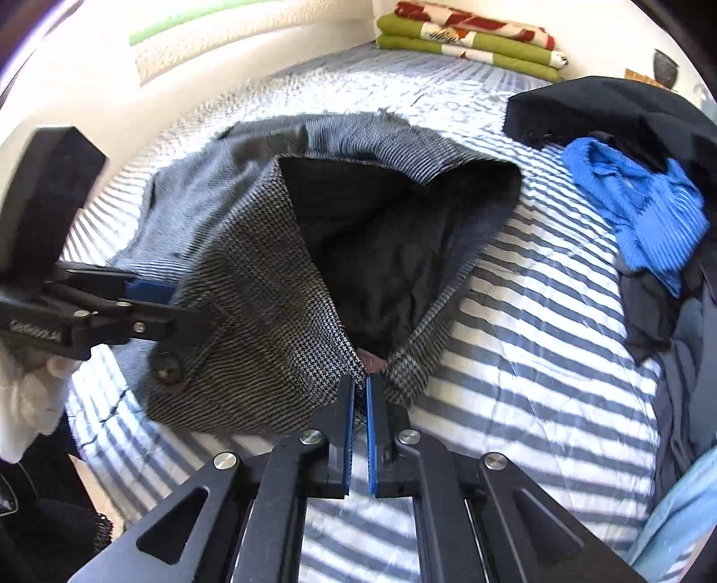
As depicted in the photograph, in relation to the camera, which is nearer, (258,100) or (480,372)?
(480,372)

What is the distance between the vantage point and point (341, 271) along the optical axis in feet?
0.70

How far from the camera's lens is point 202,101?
622mm

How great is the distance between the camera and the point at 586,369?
0.16 meters

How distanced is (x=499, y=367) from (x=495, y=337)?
2.2cm

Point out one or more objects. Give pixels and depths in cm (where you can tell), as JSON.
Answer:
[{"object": "blue-and-white striped bedspread", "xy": [515, 358], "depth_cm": 17.1}, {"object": "white wall", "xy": [90, 90]}, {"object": "blue garment", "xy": [641, 210]}, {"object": "folded green-and-red blanket", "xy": [471, 35]}]

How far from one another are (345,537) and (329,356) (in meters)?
0.11

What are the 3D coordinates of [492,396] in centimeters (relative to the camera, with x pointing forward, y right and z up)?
(16.1, 8.3, -5.4)

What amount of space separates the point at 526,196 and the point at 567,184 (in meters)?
0.09

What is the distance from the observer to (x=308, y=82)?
1.779 feet

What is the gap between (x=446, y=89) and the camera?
0.43m

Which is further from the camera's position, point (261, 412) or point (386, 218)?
point (386, 218)

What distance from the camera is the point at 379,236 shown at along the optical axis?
223mm

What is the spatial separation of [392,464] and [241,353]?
0.12m

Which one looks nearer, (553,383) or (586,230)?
(553,383)

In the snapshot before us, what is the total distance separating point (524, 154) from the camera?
0.950 ft

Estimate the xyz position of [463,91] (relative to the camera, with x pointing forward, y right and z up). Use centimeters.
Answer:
(42.5, 21.1, 45.7)

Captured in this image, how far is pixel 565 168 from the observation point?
0.28 m
